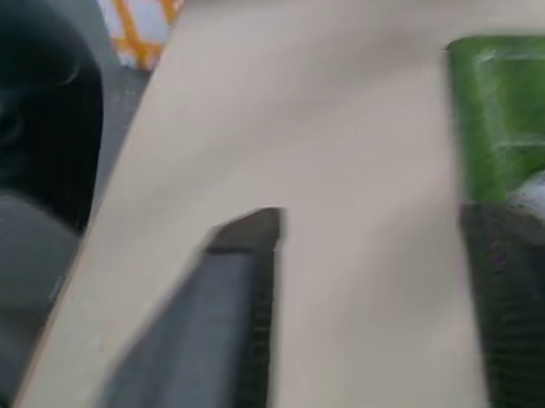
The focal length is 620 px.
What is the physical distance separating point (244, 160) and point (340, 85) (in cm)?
4.4

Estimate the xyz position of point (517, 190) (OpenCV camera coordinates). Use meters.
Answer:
(0.065, -0.003, 0.158)

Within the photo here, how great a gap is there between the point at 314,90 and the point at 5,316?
0.236 meters

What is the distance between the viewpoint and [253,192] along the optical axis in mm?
176

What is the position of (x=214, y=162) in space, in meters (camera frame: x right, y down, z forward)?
(-0.017, -0.012, 0.187)

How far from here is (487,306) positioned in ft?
0.266

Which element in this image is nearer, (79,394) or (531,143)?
(79,394)

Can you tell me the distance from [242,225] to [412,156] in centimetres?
9.9

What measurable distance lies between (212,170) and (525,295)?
4.93 inches

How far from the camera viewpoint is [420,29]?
0.219 m

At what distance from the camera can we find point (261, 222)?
0.296 feet

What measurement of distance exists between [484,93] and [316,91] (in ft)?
0.177

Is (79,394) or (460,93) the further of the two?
(460,93)

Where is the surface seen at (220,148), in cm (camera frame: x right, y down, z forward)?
(-1.5, -1.7, 19.1)

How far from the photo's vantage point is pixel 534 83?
0.611ft

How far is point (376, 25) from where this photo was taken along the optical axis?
0.225 meters

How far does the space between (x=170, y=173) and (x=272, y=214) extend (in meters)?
0.098

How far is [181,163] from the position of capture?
0.189 m

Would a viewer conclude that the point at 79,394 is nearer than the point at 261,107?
Yes

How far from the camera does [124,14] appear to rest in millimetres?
1124

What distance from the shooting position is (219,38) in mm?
233
